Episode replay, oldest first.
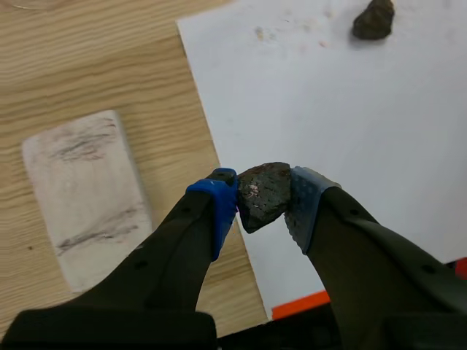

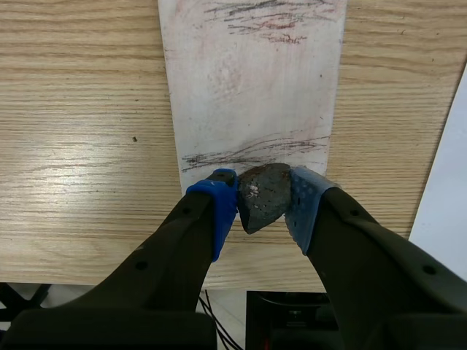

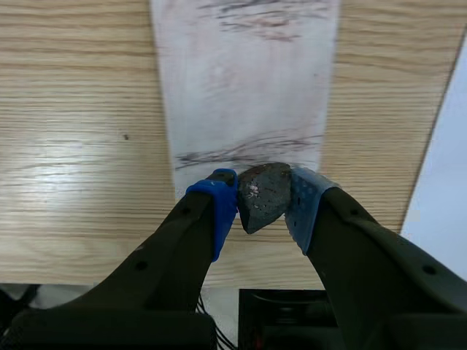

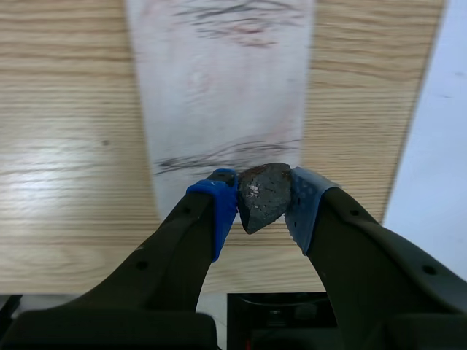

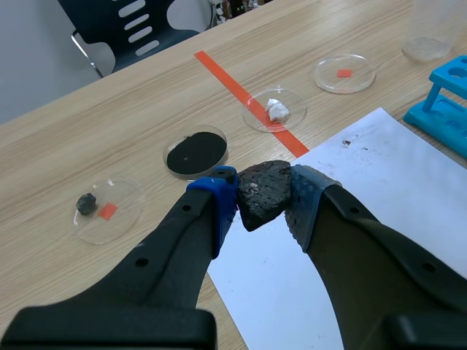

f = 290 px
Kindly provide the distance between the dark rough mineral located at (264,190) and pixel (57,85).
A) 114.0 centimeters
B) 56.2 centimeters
A
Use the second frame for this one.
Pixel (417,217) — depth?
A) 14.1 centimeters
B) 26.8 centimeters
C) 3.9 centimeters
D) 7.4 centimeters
A
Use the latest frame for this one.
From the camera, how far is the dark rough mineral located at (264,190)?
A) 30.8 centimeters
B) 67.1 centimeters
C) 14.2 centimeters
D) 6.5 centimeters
C
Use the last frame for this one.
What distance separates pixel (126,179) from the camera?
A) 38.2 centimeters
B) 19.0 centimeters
A
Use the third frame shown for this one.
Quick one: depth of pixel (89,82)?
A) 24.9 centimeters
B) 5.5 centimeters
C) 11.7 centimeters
C
